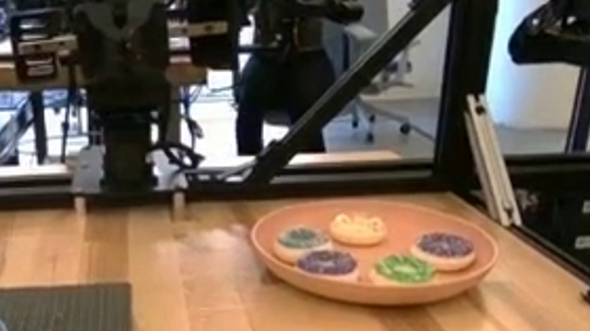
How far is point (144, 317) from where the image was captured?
1.554ft

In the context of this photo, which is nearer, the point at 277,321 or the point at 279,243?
the point at 277,321

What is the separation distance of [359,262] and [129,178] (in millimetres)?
281

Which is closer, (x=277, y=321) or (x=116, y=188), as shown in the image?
(x=277, y=321)

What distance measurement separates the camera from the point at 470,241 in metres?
0.613

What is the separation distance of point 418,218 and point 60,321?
1.182ft

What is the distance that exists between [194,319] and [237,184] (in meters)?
0.303

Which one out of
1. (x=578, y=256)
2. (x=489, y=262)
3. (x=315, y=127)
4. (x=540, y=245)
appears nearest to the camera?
(x=489, y=262)

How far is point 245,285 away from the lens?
538mm

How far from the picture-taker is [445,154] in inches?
32.05

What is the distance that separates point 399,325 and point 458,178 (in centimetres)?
36.1

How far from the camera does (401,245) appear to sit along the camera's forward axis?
62.3 cm

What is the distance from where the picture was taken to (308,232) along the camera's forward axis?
24.54 inches

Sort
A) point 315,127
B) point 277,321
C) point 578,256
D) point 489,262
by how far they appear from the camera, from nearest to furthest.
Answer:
point 277,321 < point 489,262 < point 315,127 < point 578,256

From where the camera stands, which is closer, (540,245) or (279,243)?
(279,243)

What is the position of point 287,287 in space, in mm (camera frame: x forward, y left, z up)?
(539, 6, -96)

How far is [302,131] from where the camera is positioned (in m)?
0.759

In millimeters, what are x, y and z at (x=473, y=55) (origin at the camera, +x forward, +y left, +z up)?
(787, -180, 111)

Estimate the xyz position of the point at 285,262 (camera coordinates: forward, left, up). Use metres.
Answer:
(0.569, 0.008, -0.080)

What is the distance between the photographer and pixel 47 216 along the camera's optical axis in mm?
687

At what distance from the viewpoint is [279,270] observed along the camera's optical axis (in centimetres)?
54.3

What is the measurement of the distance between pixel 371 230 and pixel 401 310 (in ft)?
0.450

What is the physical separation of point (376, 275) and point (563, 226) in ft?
1.349
